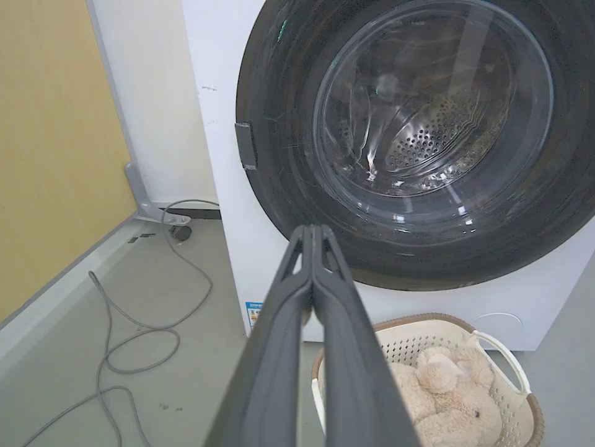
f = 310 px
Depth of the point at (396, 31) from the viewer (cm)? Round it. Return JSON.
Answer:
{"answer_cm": 35}
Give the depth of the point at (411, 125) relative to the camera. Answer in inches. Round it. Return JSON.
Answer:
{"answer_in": 17}
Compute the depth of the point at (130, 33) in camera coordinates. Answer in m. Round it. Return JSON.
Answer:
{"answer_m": 0.88}
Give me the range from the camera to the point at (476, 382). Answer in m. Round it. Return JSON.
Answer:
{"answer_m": 0.45}
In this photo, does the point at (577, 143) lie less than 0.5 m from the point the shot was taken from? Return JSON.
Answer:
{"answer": true}
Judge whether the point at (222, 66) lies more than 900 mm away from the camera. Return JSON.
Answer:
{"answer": false}
